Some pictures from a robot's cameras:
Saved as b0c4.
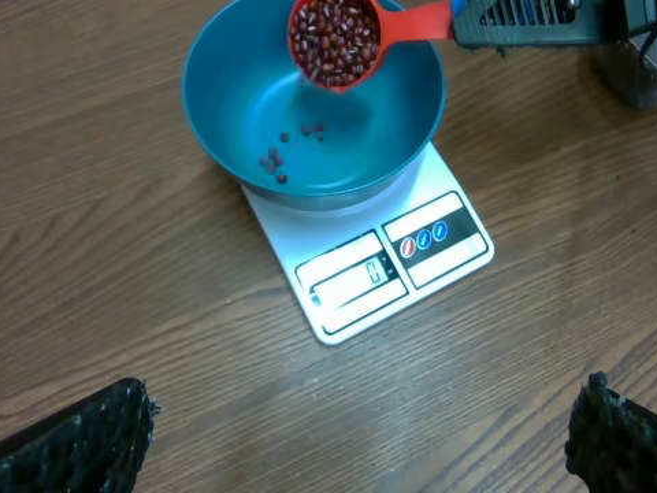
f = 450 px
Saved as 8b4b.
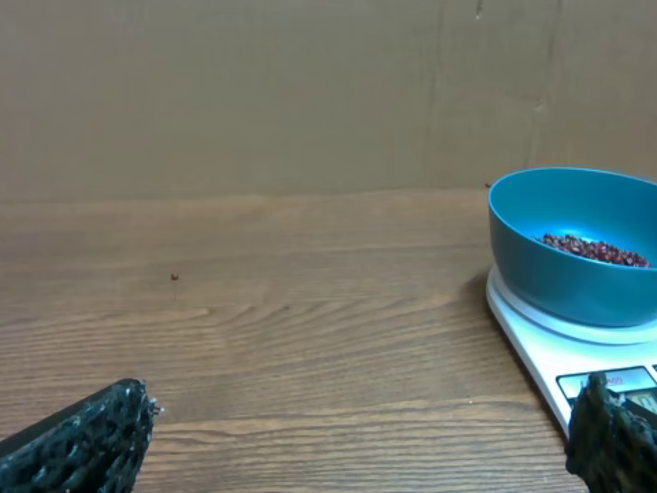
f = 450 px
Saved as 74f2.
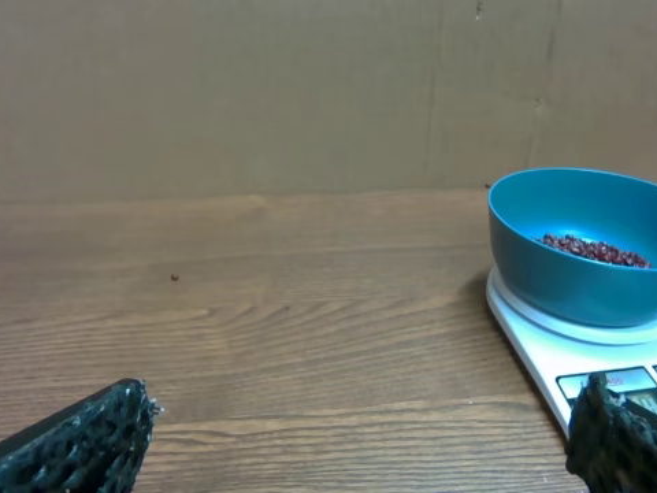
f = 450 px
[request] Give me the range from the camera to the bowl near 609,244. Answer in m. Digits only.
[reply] 0.374
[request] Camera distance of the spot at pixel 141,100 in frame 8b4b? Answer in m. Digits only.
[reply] 0.553
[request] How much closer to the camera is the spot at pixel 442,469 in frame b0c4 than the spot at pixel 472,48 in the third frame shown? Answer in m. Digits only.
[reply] 0.230
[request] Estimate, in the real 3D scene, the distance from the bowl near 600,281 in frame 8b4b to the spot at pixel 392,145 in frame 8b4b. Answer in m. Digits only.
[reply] 0.371
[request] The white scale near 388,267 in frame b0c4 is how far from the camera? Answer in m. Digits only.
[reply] 0.329
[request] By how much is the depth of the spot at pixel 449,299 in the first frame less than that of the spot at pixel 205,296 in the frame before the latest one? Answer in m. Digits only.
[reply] 0.078
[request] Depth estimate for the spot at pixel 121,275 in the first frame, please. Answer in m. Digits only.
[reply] 0.353
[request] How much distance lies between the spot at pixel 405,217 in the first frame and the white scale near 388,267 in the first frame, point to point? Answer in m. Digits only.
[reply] 0.042
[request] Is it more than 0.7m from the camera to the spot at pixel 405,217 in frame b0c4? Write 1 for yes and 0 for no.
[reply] 0
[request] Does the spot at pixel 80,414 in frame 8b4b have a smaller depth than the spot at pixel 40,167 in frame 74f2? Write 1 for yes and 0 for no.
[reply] 1
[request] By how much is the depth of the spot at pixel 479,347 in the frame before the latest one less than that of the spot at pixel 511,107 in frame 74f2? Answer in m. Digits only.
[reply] 0.224
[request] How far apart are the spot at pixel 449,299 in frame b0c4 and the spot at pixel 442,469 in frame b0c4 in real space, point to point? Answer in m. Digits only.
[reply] 0.120
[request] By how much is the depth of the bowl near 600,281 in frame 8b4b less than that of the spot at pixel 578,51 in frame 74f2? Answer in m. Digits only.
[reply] 0.270
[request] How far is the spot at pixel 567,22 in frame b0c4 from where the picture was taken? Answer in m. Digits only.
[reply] 0.228
